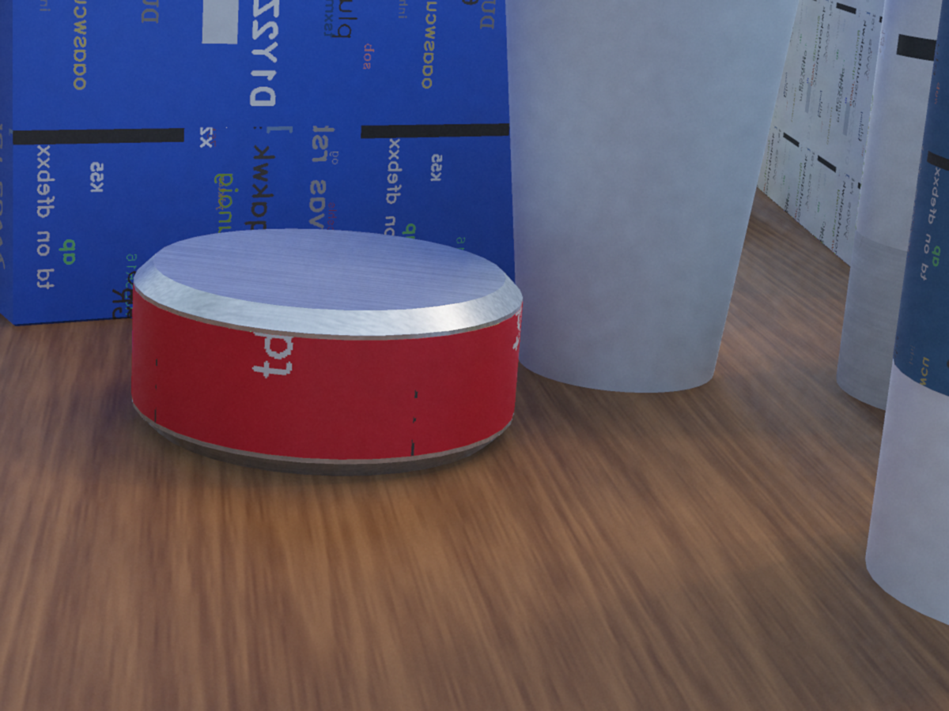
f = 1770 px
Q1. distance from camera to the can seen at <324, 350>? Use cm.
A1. The photo places the can seen at <324, 350> at a depth of 34.9 cm.

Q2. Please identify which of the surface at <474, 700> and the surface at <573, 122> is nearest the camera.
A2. Of the surface at <474, 700> and the surface at <573, 122>, the shallower in depth is the surface at <474, 700>.

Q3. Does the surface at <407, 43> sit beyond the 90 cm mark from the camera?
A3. nope

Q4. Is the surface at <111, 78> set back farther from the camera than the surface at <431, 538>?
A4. yep

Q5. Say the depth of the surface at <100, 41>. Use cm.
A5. The distance between the camera and the surface at <100, 41> comes out to 44.2 cm.

